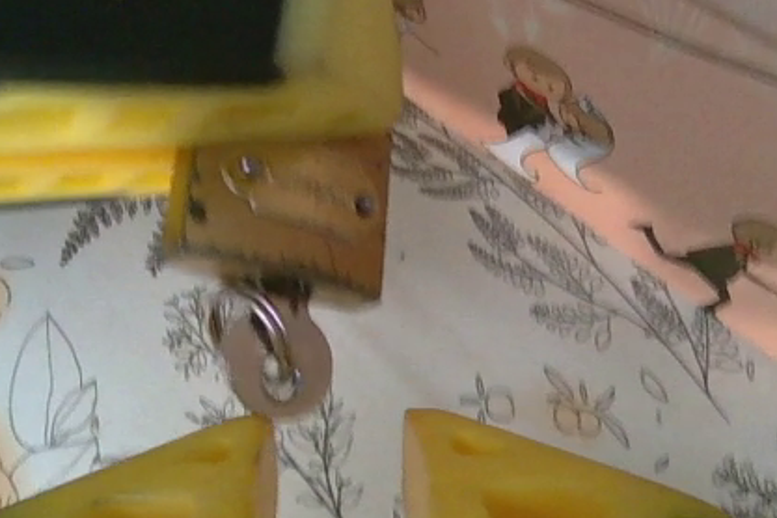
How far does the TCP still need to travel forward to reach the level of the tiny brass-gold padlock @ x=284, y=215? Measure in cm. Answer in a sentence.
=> Ignoring sideways offset, the tiny brass-gold padlock @ x=284, y=215 is ahead of the fingertips along the tool axis by 0.9 cm.
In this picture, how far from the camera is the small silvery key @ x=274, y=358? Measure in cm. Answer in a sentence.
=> The estimated depth of the small silvery key @ x=274, y=358 from the camera is 9.1 cm.
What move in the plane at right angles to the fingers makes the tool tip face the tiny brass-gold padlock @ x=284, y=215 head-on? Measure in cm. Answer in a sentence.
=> In the wrist camera view, aligning the jaws with the tiny brass-gold padlock @ x=284, y=215 takes a move of 0.7 cm left and 2.9 cm up.
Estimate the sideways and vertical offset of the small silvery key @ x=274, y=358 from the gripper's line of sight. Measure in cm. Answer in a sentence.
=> Depth aside, aligning with the small silvery key @ x=274, y=358 needs a move of 0.8 cm left and 1.2 cm up.
